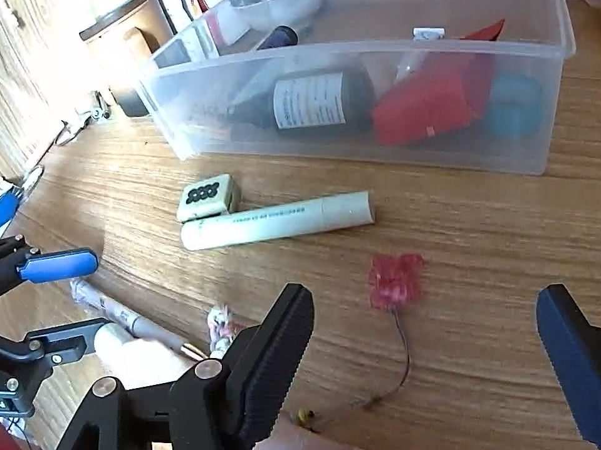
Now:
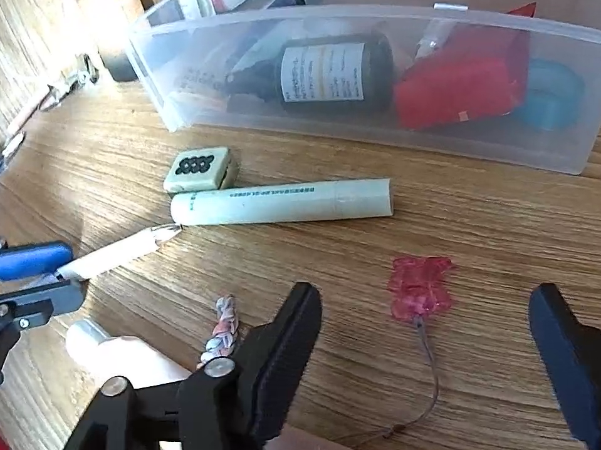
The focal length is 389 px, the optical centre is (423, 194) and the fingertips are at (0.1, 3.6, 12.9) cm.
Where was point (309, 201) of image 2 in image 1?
[302, 218]
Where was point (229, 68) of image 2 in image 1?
[230, 101]
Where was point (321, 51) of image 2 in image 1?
[306, 83]
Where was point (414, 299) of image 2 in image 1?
[390, 291]
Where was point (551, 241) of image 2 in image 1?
[515, 236]
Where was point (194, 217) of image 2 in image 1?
[203, 241]
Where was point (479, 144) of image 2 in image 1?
[450, 154]
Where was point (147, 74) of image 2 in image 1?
[157, 109]
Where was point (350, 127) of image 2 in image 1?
[337, 147]
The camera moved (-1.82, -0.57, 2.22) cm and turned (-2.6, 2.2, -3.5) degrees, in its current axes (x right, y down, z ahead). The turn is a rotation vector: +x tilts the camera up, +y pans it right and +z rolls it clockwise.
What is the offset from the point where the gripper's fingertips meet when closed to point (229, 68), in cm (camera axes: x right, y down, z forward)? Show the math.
Match in image 1: (230, 101)
Lens distortion: large, but it mostly cancels out here
With the camera's turn undone = (230, 101) rotated by (2.6, -2.2, 3.5) degrees = (215, 68)
Parallax in x = 215 − 229 = -14 px
Pixels from centre = 215 − 423 = -208 px
Depth = (focal length × move right − pixels from centre × move ahead) / parallax = (389 × (-1.82) − (-208) × 2.22) / (-14) = (-707.98 − (-461.76)) / (-14) = -246.22 / (-14) = 17.6 cm
Right of the camera ≈ -10.1 cm
Down from the camera ≈ -6.5 cm
From the fingertips = (right, down, depth) − fingertips = (-10.1, -6.5, 17.6) − (0.1, 3.6, 12.9) = (-10.2, -10.1, 4.7) cm
Is that point where the fingertips would close? no
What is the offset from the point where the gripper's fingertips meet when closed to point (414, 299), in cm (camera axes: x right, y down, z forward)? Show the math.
Match in image 1: (390, 291)
Lens distortion: small
With the camera's turn undone = (390, 291) rotated by (2.6, -2.2, 3.5) degrees = (370, 270)
Parallax in x = 370 − 414 = -44 px
Pixels from centre = 370 − 423 = -53 px
Depth = (focal length × move right − pixels from centre × move ahead) / parallax = (389 × (-1.82) − (-53) × 2.22) / (-44) = (-707.98 − (-117.66)) / (-44) = -590.32 / (-44) = 13.4 cm
Right of the camera = (x − centre x) × depth / focal length = (414 − 423) × 13.4 / 389 = -0.3 cm
Down from the camera = (y − centre y) × depth / focal length = (299 − 194) × 13.4 / 389 = 3.6 cm
From the fingertips = (right, down, depth) − fingertips = (-0.3, 3.6, 13.4) − (0.1, 3.6, 12.9) = (-0.4, 0.0, 0.5) cm
Is that point where the fingertips would close? yes
